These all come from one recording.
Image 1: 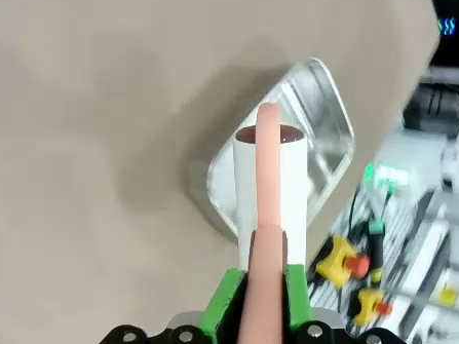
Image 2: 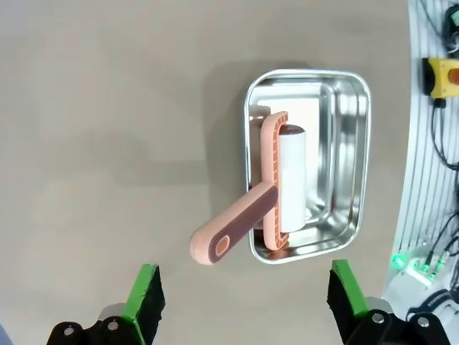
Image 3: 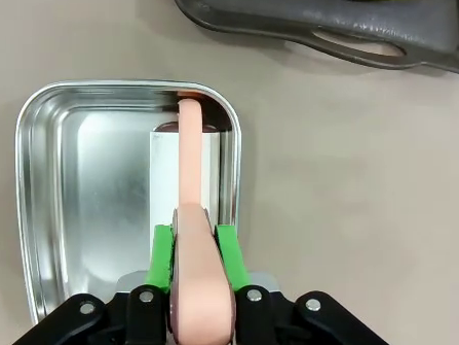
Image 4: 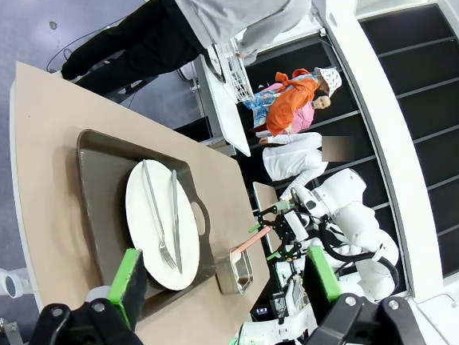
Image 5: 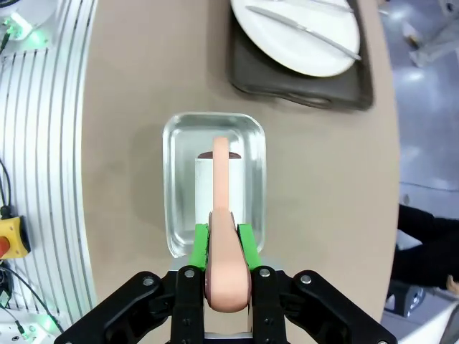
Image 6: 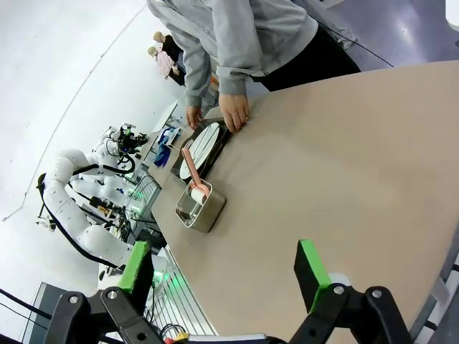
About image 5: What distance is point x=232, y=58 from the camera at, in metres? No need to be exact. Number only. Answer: 0.36
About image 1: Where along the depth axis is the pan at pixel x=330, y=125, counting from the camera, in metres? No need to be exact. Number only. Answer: 0.41
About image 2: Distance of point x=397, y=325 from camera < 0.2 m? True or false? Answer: True.
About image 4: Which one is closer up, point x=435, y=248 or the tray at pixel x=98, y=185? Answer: tray at pixel x=98, y=185
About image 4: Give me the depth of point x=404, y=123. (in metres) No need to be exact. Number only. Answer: 4.09
